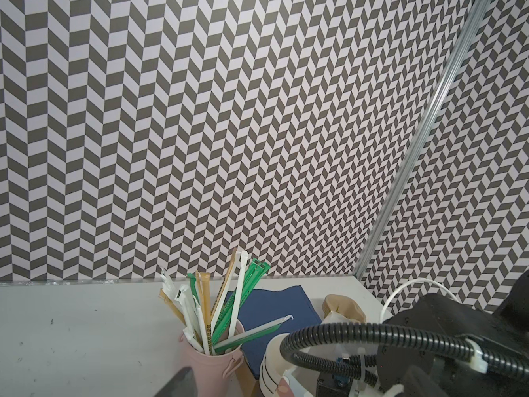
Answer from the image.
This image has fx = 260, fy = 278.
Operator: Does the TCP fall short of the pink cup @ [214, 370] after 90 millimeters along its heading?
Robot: Yes.
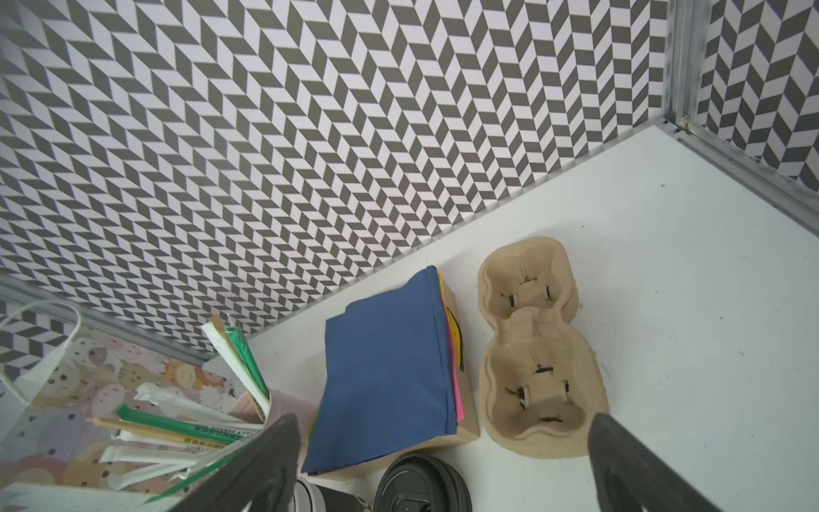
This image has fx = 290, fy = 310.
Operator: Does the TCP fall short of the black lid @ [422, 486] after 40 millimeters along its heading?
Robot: Yes.
